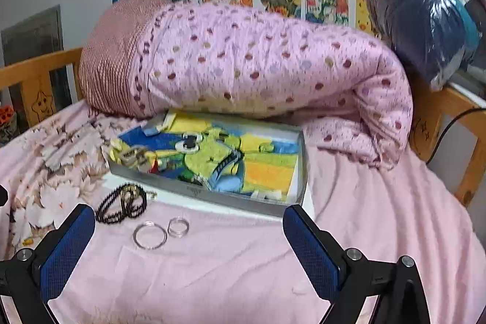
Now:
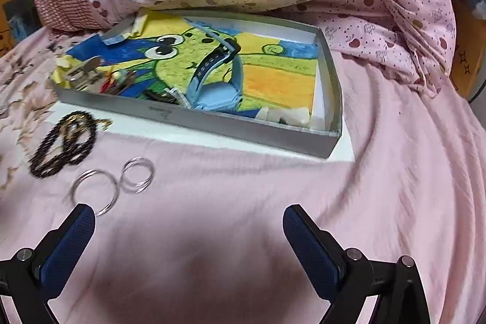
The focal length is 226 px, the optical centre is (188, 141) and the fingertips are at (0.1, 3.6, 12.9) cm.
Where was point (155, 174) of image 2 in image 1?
[190, 227]
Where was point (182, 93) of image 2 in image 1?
[205, 180]
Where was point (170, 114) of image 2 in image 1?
[199, 193]
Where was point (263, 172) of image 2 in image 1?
[255, 227]
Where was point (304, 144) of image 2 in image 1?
[279, 212]
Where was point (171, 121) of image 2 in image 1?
[199, 197]
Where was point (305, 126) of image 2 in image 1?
[279, 201]
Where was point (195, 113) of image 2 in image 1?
[214, 193]
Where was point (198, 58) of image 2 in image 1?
[214, 154]
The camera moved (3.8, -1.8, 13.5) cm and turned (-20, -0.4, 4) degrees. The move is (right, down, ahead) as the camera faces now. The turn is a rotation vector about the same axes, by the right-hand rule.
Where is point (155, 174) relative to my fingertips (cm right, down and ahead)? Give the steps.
In image 1: (190, 227)
Lens distortion: small
Corrected for the turn = (190, 227) rotated by (20, 0.4, -4) degrees = (194, 144)
Shift in x = 194 − 155 = 39 px
Pixels from centre = 194 − 188 = 6 px
Depth = (focal length × move right − pixels from centre × move ahead) / shift = (226 × 3.8 − 6 × 13.5) / 39 = (858.8 − 81) / 39 = 777.8 / 39 = 19.9 cm
Right of the camera = (x − centre x) × depth / focal length = (155 − 188) × 19.9 / 226 = -2.9 cm
Down from the camera = (y − centre y) × depth / focal length = (174 − 141) × 19.9 / 226 = 2.9 cm
From the fingertips = (right, down, depth) − fingertips = (-2.9, 2.9, 19.9) − (0.1, 3.6, 12.9) = (-3.0, -0.7, 7.0) cm
Between the fingers? no
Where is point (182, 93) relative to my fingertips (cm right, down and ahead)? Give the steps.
In image 1: (205, 180)
Lens distortion: small
Corrected for the turn = (205, 180) rotated by (20, 0.4, -4) degrees = (207, 99)
Shift in x = 207 − 182 = 25 px
Pixels from centre = 207 − 188 = 19 px
Depth = (focal length × move right − pixels from centre × move ahead) / shift = (226 × 3.8 − 19 × 13.5) / 25 = (858.8 − 256.5) / 25 = 602.3 / 25 = 24.1 cm
Right of the camera = (x − centre x) × depth / focal length = (182 − 188) × 24.1 / 226 = -0.6 cm
Down from the camera = (y − centre y) × depth / focal length = (93 − 141) × 24.1 / 226 = -5.1 cm
From the fingertips = (right, down, depth) − fingertips = (-0.6, -5.1, 24.1) − (0.1, 3.6, 12.9) = (-0.7, -8.7, 11.2) cm
Between the fingers? no
